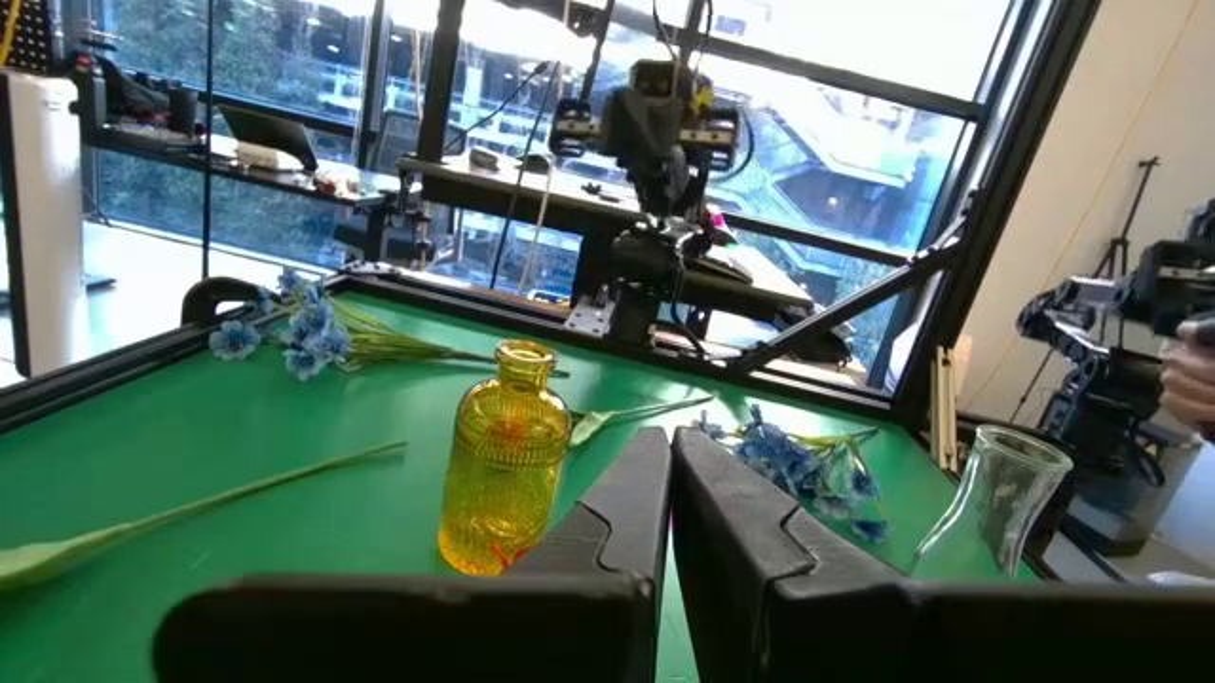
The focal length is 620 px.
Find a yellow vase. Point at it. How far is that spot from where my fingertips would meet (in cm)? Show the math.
Where the fingertips would meet: pixel (670, 455), depth ≈ 11.0 cm
Yellow vase: pixel (504, 456), depth ≈ 33.5 cm
Ahead = object depth − fingertip depth = 33.5 − 11.0 = 22.5 cm
Right of the fingertips ≈ -6.9 cm
Down from the fingertips ≈ 4.0 cm
Distance = √(ahead² + right² + down²) = √(22.5² + (-6.9)² + 4.0²) = 23.9 cm
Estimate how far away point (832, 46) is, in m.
3.23
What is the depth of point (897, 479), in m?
0.65
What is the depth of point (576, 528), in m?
0.07
